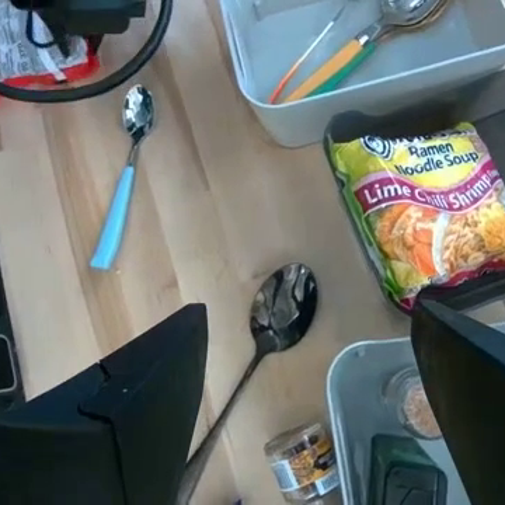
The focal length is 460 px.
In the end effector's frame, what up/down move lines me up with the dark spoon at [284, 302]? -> down: 0.088 m
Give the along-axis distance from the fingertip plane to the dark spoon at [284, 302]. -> 0.182 m
